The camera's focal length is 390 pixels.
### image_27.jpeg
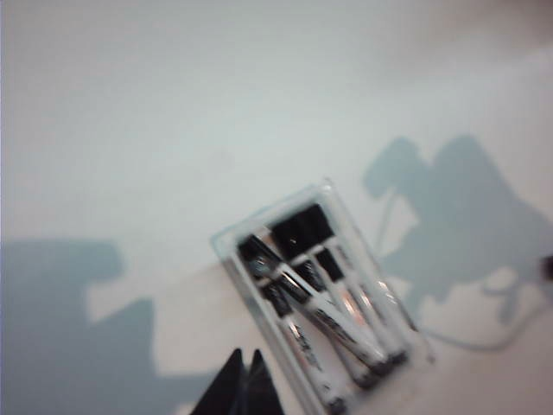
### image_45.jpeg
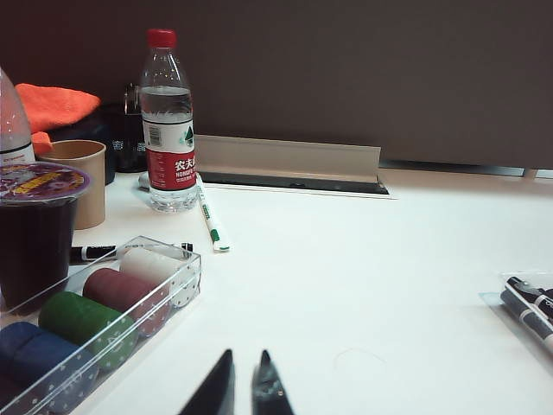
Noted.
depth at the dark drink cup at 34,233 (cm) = 31
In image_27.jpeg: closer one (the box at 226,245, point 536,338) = box at 226,245
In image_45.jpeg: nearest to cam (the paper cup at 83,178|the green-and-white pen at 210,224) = paper cup
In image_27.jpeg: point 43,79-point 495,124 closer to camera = point 43,79
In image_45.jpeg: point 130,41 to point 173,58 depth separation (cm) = 19
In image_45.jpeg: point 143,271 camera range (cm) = 35
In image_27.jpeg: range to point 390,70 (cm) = 41
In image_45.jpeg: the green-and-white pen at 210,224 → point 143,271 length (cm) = 16
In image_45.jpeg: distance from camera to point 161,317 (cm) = 33
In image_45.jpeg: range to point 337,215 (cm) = 57
